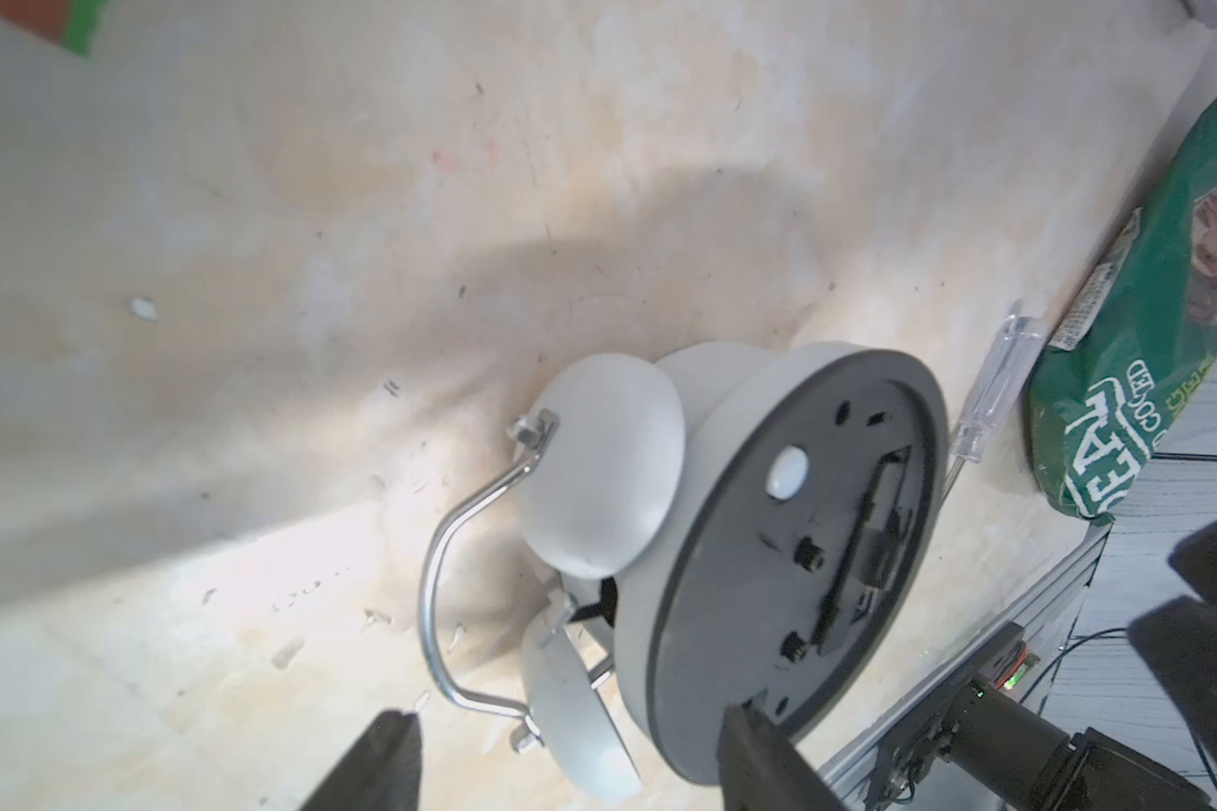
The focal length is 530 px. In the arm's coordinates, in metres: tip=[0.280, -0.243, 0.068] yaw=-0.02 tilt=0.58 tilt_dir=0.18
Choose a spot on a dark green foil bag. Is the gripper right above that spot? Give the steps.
Dark green foil bag: at (1139, 339)
Going straight down, the gripper lands at: (440, 564)
Offset right in the picture ≈ 0.392 m
Offset up in the picture ≈ 0.015 m
Picture right, in the arm's axes = (cos(yaw), sin(yaw)) = (cos(-0.02), sin(-0.02)) = (1.000, -0.020)
Picture up, in the arm's axes = (-sin(yaw), cos(yaw)) = (0.020, 1.000)
Move = offset right × picture right + offset up × picture up = 0.392 × (1.000, -0.020) + 0.015 × (0.020, 1.000) = (0.392, 0.007) m
Goal = tip + move = (0.280, -0.243) + (0.392, 0.007) = (0.672, -0.236) m
Distance to move = √(0.392² + 0.007²) = 0.392 m
Lined up (within 0.02 m)? 0.392 ≥ 0.02, so no
